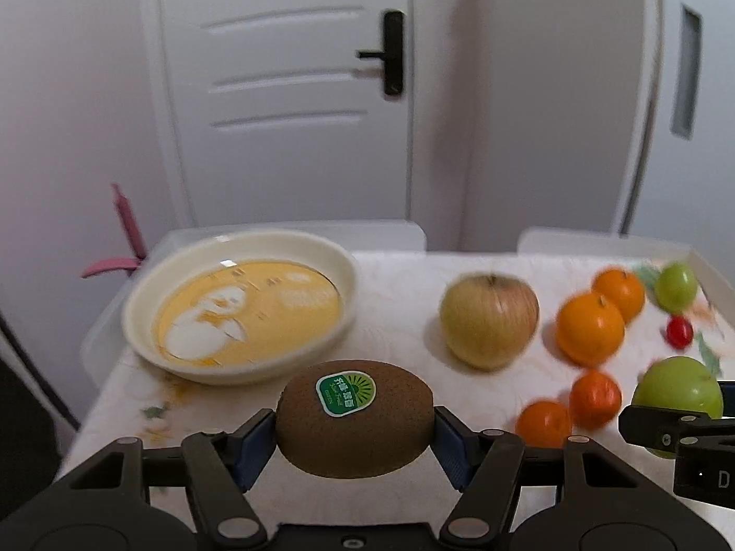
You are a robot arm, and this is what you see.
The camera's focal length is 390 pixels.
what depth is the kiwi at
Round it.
12 cm
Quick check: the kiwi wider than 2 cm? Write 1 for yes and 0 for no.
1
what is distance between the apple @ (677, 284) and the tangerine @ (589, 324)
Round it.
18 cm
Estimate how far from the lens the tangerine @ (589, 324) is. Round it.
25 cm
